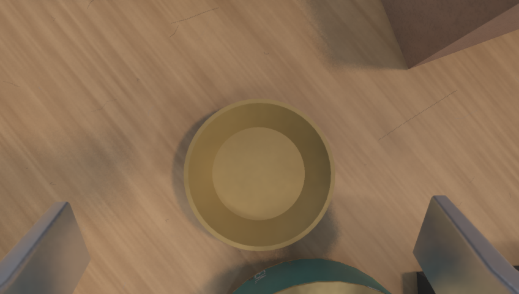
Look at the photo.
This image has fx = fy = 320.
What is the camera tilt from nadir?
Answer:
Around 5 deg
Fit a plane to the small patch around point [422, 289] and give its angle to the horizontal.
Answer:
Around 90 deg
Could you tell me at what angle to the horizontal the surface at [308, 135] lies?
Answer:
Around 55 deg
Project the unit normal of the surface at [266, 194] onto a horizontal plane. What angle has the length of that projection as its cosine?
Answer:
Around 90 deg
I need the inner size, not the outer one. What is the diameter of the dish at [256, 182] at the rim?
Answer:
Around 2 inches
